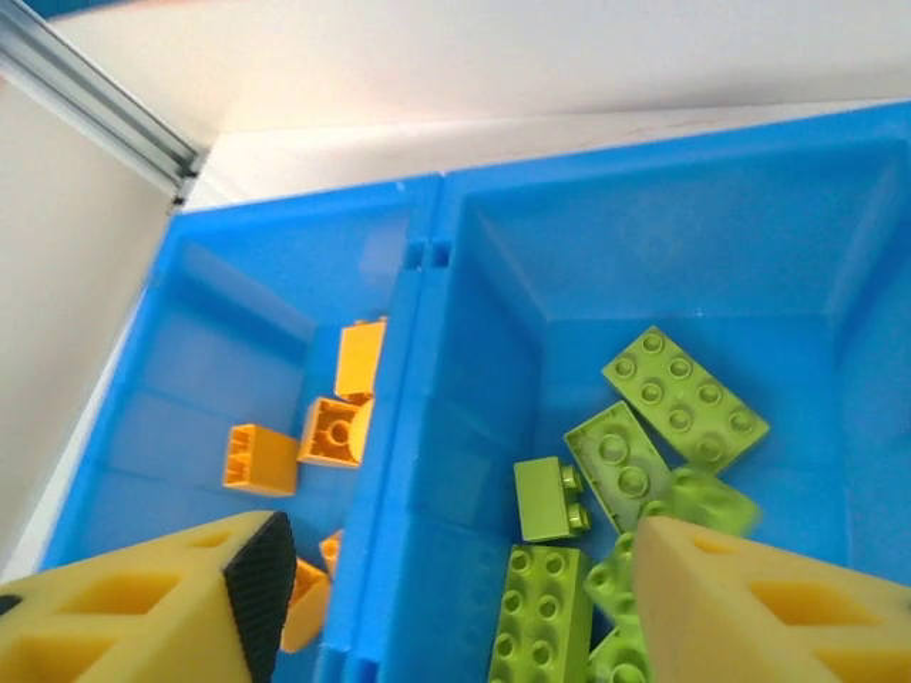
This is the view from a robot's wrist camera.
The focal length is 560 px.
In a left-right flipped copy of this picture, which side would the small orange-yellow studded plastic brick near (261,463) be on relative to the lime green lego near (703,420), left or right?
right
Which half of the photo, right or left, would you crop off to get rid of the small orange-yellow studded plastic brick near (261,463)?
left
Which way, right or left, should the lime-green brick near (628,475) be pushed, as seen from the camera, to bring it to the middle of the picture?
left
